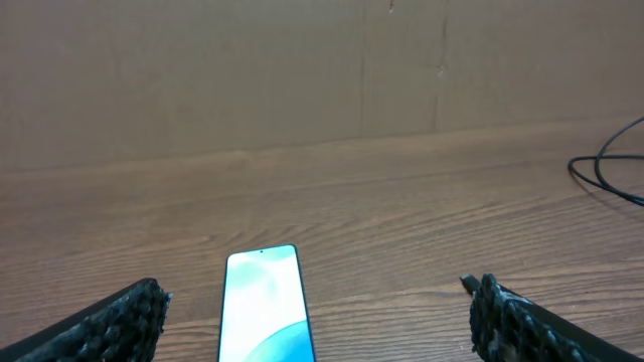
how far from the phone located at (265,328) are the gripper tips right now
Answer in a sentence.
I estimate 203 millimetres.
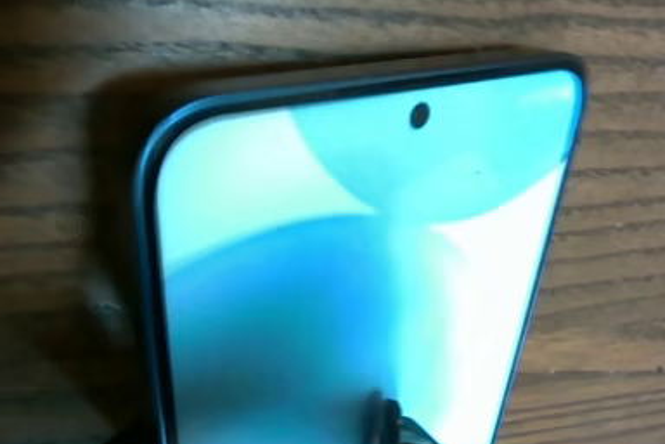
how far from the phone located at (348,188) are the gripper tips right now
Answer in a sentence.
I estimate 46 millimetres.
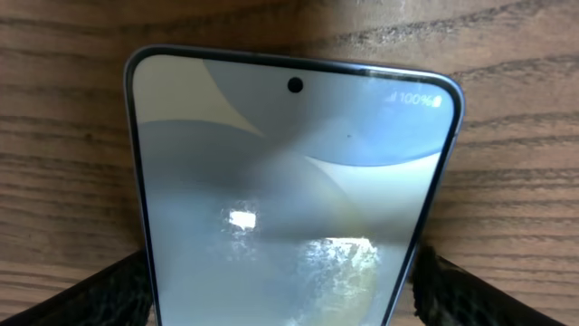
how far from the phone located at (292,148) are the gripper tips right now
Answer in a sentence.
I estimate 44 millimetres.
